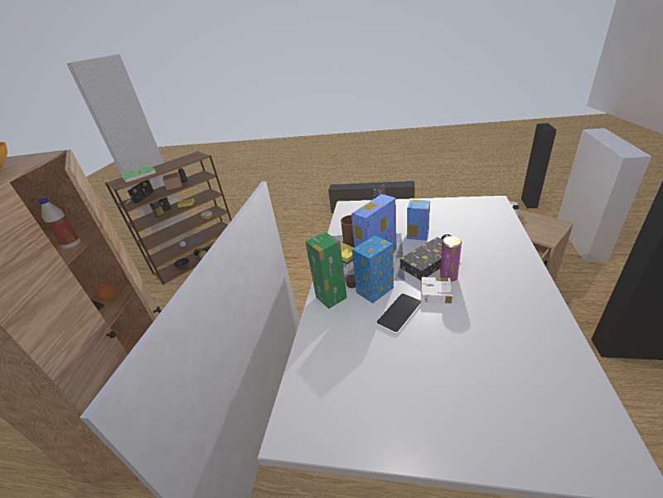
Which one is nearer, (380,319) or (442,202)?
(380,319)

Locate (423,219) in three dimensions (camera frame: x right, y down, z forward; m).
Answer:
(0.315, -0.101, 1.183)

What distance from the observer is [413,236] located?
1233mm

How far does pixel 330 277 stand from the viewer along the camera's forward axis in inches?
37.39

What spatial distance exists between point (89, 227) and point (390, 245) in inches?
49.69

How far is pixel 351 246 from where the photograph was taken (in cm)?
124.0

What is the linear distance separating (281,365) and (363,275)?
3.321ft

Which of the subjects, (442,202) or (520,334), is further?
(442,202)

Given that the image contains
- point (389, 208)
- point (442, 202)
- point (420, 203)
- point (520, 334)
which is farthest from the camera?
point (442, 202)

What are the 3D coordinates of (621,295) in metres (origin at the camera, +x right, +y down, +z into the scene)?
(1.306, 0.207, 1.550)

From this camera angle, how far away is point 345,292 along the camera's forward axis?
1.01m

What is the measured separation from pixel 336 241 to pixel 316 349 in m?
0.29

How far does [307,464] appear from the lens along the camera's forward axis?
0.66 meters

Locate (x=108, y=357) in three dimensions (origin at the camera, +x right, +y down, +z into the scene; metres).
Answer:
(-0.870, 0.421, 1.340)

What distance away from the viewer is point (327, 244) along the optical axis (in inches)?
35.72

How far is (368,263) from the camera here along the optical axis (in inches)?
36.22

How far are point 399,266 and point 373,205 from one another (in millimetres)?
220

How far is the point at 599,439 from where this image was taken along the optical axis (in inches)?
25.02

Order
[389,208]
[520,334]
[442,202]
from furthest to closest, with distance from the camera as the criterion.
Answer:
[442,202] > [389,208] > [520,334]

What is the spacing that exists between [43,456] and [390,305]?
1865 millimetres

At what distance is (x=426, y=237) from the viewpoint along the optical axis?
48.01 inches

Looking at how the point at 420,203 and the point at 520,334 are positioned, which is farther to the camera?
the point at 420,203

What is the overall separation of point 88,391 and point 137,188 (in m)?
1.55
